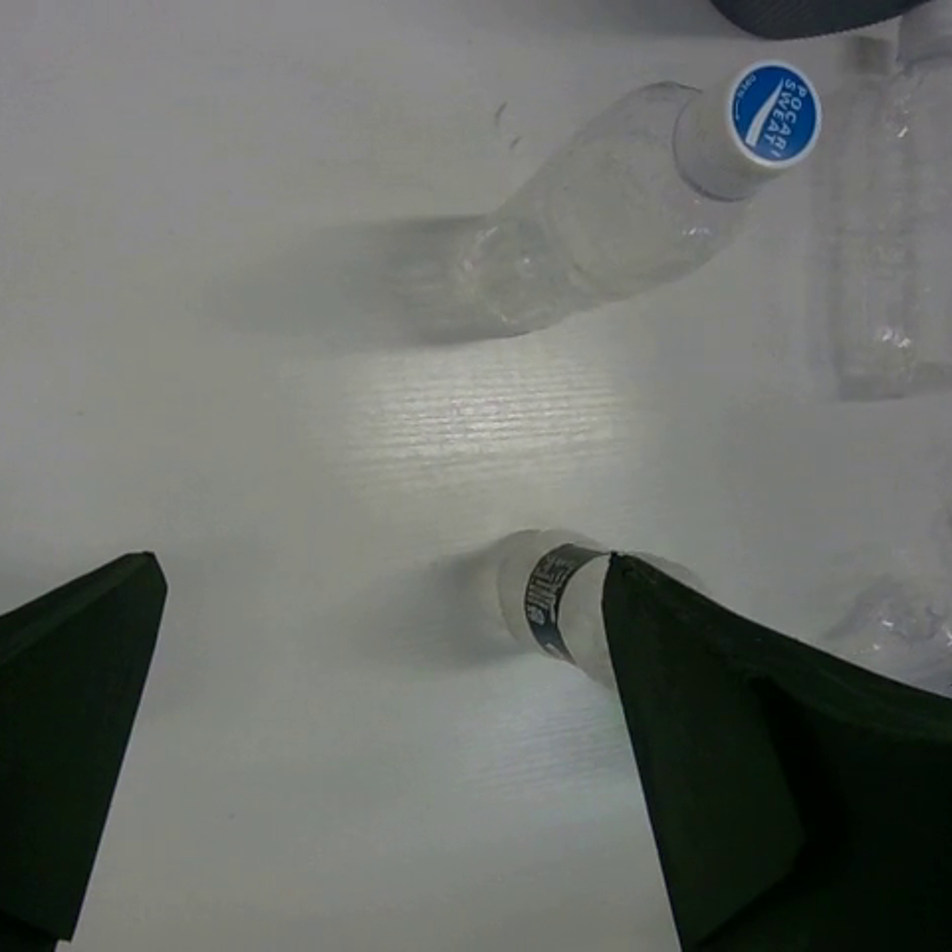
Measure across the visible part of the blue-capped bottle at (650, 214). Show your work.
Physical size ~ 5.8 cm
Endpoints: (585, 128), (691, 269)
Size in pixels = sqrt((691 - 585)**2 + (269 - 128)**2) = 176 px
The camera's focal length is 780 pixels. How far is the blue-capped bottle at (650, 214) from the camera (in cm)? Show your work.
Distance from the camera = focal length * physical size / size in pixels = 780 * 5.8 / 176 = 25.7 cm
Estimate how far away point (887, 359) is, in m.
0.46
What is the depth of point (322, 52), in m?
0.38
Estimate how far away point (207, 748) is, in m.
0.37
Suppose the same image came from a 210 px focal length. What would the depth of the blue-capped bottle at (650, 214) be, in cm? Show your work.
Distance from the camera = focal length * physical size / size in pixels = 210 * 5.8 / 176 = 6.9 cm
